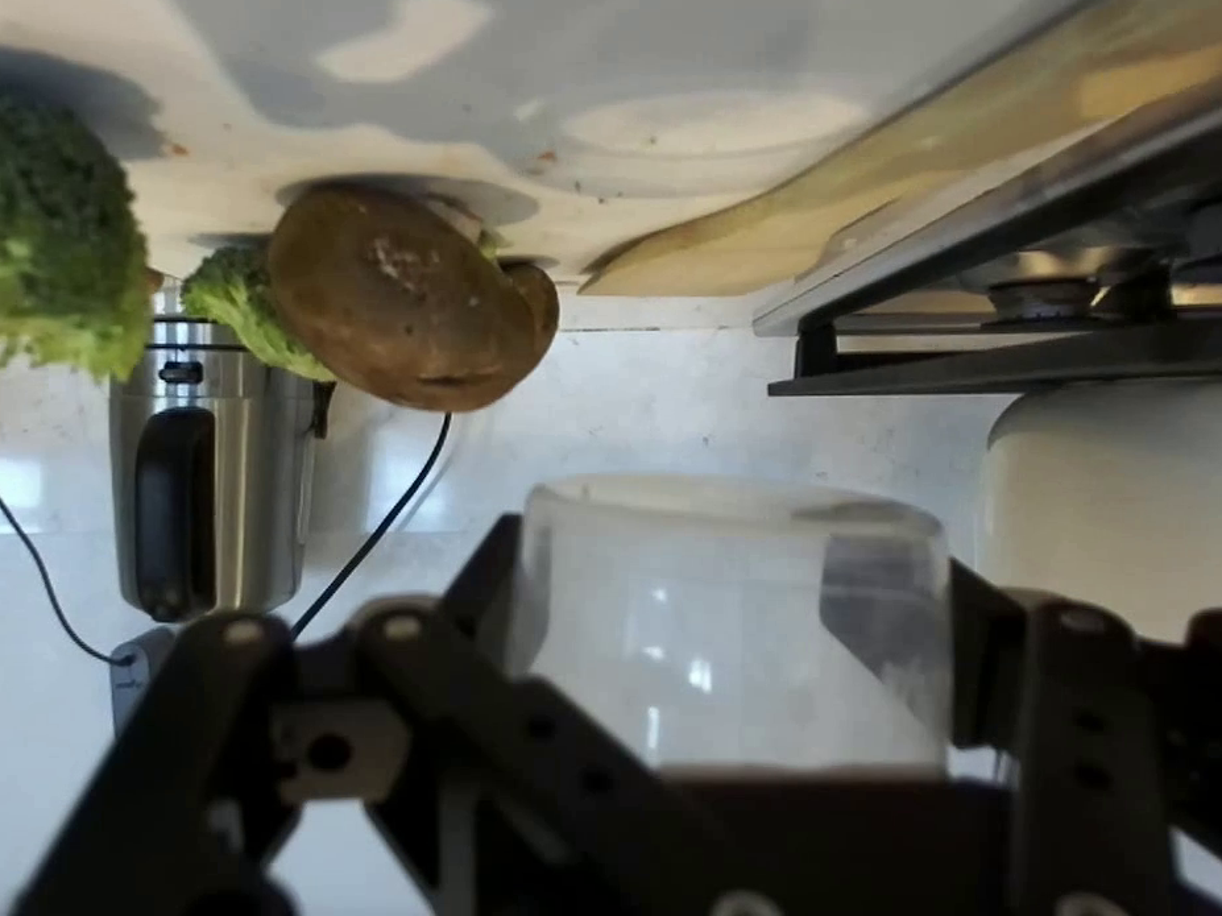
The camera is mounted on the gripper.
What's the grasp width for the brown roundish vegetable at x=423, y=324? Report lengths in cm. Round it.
4 cm wide.
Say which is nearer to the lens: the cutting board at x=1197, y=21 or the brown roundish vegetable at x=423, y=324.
The cutting board is in front.
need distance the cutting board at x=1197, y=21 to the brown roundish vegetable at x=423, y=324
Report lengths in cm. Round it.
Looks like 13 cm.
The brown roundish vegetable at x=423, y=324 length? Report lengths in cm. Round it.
Best guess, 6 cm.
